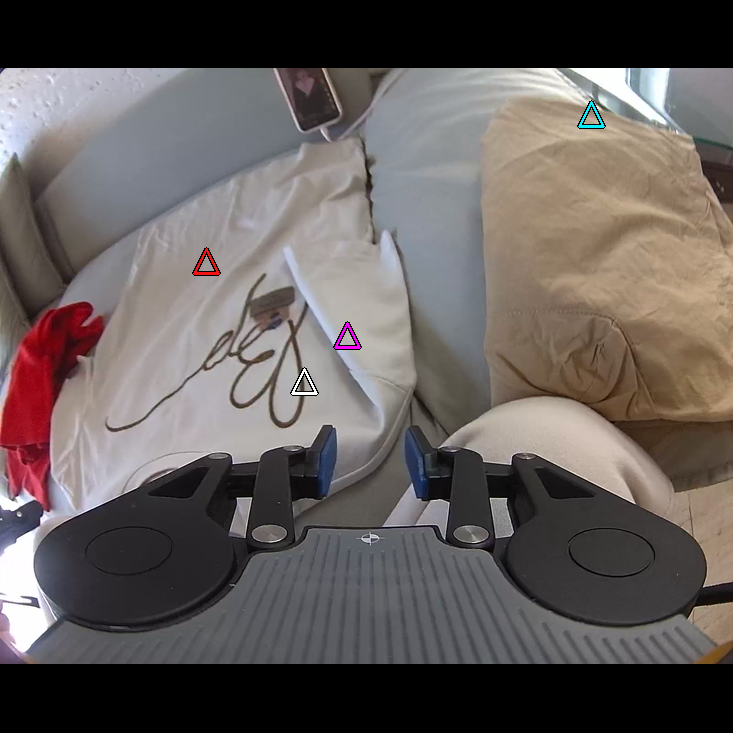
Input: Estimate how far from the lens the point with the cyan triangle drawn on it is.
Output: 18.1 centimeters
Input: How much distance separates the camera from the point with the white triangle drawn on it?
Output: 25.1 centimeters
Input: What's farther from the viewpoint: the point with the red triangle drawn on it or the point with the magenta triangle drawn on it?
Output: the point with the red triangle drawn on it
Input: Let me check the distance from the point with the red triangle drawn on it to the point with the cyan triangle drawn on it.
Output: 46.6 centimeters
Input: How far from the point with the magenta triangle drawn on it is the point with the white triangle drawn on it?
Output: 4.9 centimeters
